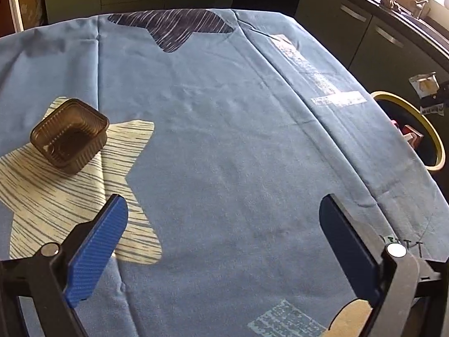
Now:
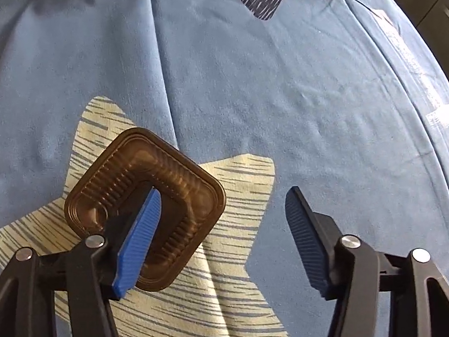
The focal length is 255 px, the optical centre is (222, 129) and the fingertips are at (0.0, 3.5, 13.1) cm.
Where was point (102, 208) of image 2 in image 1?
[51, 146]
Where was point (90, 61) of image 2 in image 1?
[59, 80]
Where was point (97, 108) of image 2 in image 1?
[58, 102]
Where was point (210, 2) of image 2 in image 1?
[135, 46]
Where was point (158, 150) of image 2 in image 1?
[82, 109]
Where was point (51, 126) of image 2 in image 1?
[31, 110]
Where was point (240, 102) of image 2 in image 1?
[140, 95]
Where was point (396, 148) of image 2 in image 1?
[267, 118]
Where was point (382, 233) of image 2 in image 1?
[246, 171]
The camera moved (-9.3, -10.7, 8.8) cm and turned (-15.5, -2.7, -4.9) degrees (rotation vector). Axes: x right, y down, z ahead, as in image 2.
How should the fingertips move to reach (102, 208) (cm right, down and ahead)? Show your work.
Match in image 1: (51, 146)
Lens distortion: large, but it mostly cancels out here
Without the rotation = (51, 146) rotated by (15.5, 2.7, 4.9) degrees = (66, 63)
Parallax in y = 63 − 208 = -145 px
Pixels from centre = 63 − 129 = -66 px
Depth = (focal length × move down − pixels from centre × move ahead) ÷ parallax = (255 × (-10.7) − (-66) × 8.8) ÷ (-145) = (-2728.5 − (-580.8)) ÷ (-145) = -2147.7 ÷ (-145) = 14.8 cm
Right of the camera ≈ -7.9 cm
Down from the camera ≈ 5.2 cm
From the fingertips = (right, down, depth) − fingertips = (-7.9, 5.2, 14.8) − (0.0, 3.5, 13.1) = (-7.9, 1.7, 1.7) cm
Between the fingers? no
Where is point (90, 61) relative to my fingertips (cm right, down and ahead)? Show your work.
Match in image 1: (59, 80)
Lens distortion: too large to triangulate
Depth ≈ 18.6 cm
Right of the camera ≈ -10.9 cm
Down from the camera ≈ -5.7 cm
From the fingertips = (right, down, depth) − fingertips = (-10.9, -5.7, 18.6) − (0.0, 3.5, 13.1) = (-10.9, -9.2, 5.5) cm
Between the fingers? no
